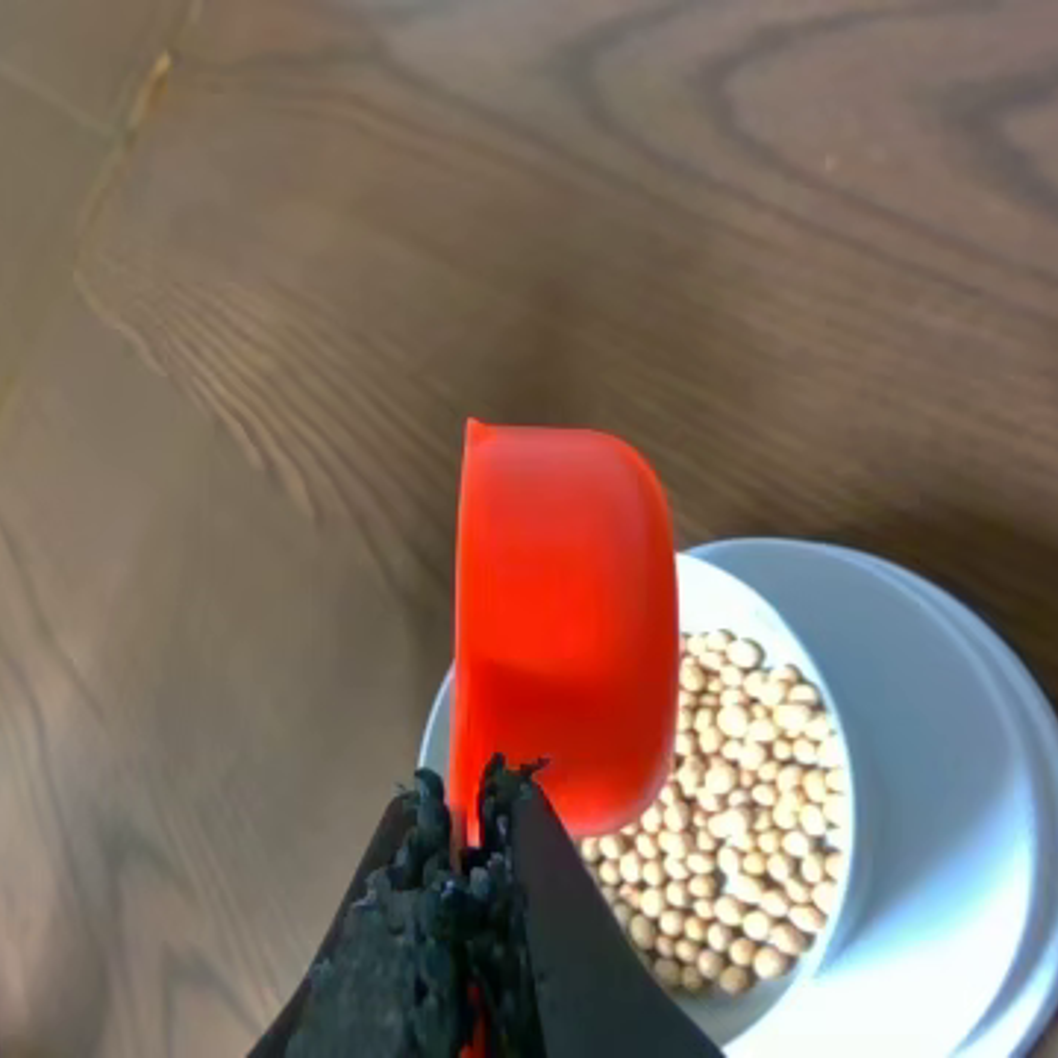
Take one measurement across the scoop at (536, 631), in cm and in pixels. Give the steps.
Actual span ≈ 3.0 cm
Opposite edges: (457, 628), (674, 637)
Span in pixels = √((674 - 457)² + (637 - 628)²) = 217 px
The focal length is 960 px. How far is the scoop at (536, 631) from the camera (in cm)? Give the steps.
Distance = focal length × actual span / span in pixels = 960 × 3.0 / 217 = 13.3 cm
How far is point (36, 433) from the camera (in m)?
0.787
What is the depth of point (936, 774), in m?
0.217
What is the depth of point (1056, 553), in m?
0.248
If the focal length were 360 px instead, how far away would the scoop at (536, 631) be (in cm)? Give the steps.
Distance = focal length × actual span / span in pixels = 360 × 3.0 / 217 = 5.0 cm
